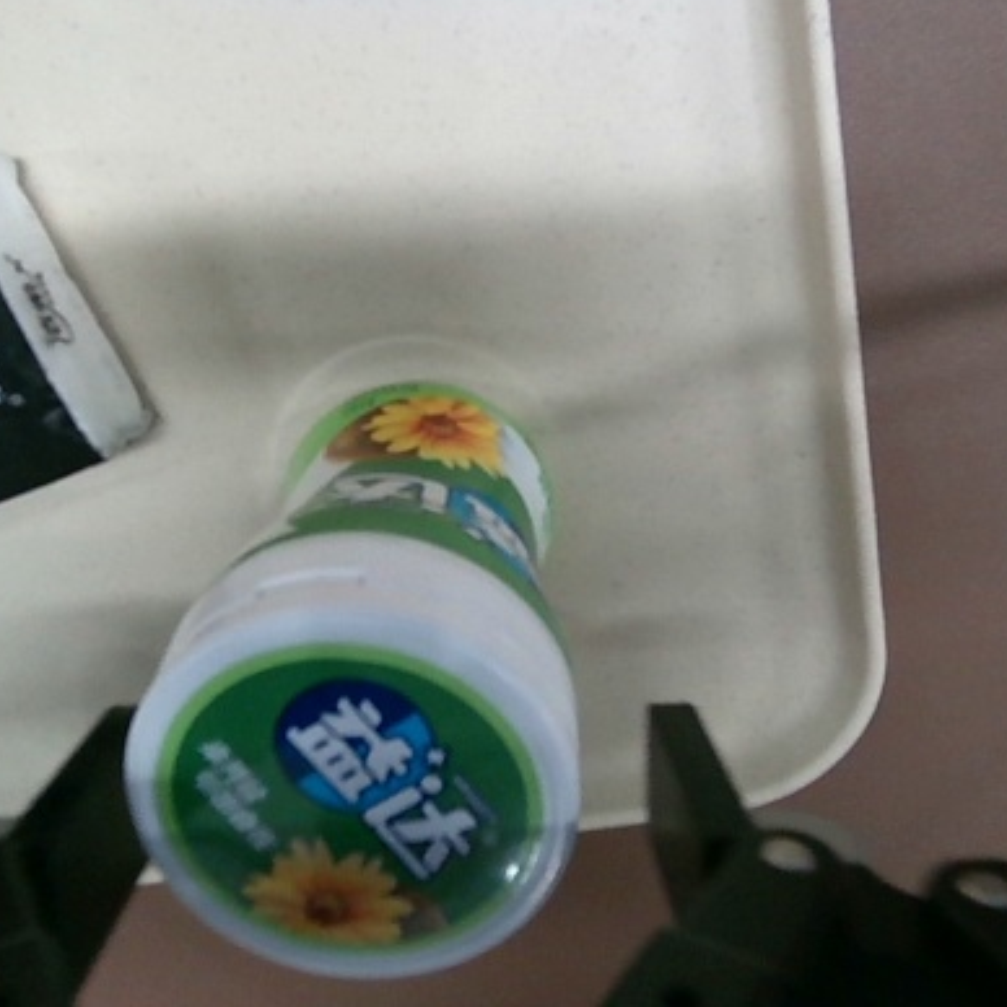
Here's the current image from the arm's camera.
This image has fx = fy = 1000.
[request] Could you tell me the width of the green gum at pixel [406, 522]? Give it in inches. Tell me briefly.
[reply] The green gum at pixel [406, 522] is approximately 1.9 inches in width.
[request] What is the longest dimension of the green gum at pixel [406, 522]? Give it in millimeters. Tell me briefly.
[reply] Measured along its longest side, the green gum at pixel [406, 522] is about 91 millimeters.
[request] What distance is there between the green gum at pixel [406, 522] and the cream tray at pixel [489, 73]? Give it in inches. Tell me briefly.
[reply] The green gum at pixel [406, 522] and the cream tray at pixel [489, 73] are 3.2 inches apart.
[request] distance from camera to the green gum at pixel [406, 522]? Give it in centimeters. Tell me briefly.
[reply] The depth of the green gum at pixel [406, 522] is 12.8 centimeters.
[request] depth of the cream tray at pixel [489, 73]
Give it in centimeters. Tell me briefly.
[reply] The cream tray at pixel [489, 73] has a depth from the camera of 16.7 centimeters.
